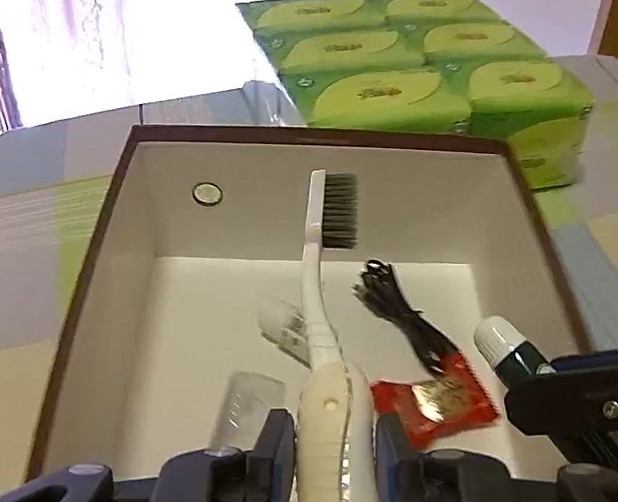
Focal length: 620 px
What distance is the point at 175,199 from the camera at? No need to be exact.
roughly 0.42 m

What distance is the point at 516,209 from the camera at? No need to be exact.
roughly 0.36 m

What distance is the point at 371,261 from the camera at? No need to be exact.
roughly 0.43 m

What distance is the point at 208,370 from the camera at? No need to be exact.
roughly 0.39 m

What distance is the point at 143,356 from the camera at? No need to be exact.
roughly 0.39 m

